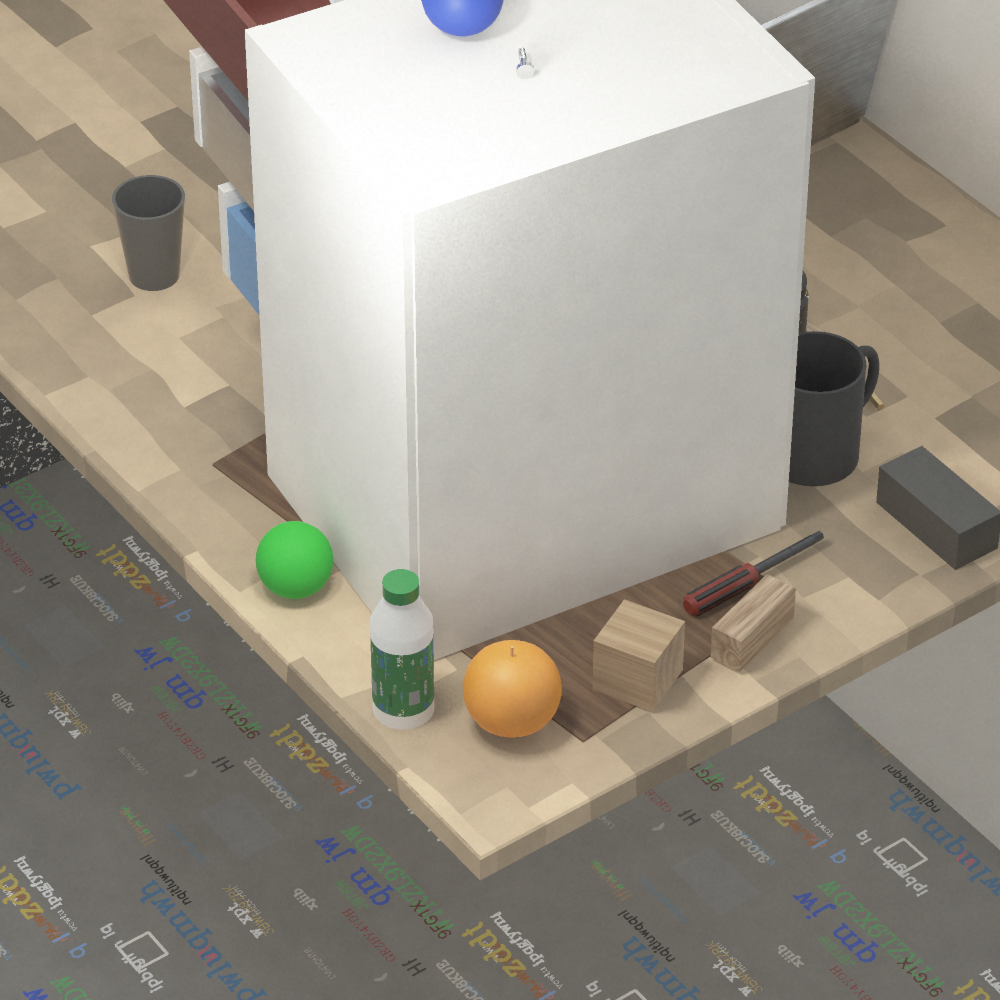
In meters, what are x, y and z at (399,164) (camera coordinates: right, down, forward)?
(-0.078, -0.260, 3.045)

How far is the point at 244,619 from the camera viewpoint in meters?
3.364

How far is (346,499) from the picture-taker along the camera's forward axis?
3.329 m

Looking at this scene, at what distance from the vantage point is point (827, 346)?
3.488 meters

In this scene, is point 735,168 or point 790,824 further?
point 790,824

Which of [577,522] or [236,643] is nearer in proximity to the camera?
[577,522]

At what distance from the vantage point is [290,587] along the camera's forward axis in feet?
10.975

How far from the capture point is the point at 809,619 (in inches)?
132.39

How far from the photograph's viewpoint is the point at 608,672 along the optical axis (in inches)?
128.86

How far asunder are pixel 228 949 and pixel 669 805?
20.33 inches

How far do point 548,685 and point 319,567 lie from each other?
251 millimetres

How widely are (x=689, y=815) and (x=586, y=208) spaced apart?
1.341 meters

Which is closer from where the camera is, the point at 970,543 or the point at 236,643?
the point at 970,543

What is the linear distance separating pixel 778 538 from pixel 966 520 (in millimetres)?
166

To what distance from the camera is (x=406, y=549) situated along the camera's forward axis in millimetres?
3235

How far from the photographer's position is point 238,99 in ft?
11.229

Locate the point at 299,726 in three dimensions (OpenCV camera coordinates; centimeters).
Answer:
(-22.4, 25.3, 439.2)
